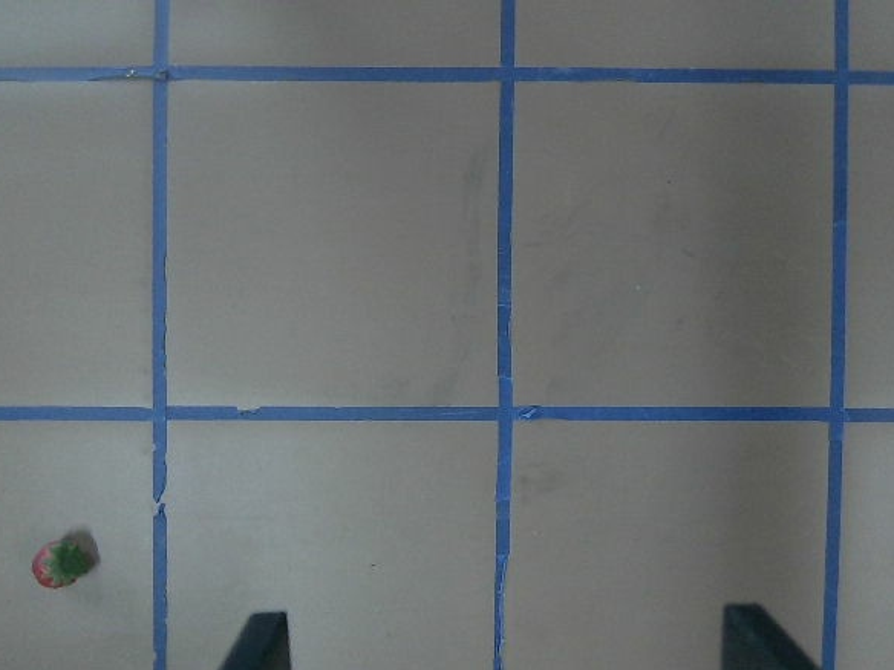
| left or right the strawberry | left |
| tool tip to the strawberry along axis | 0.308 metres |
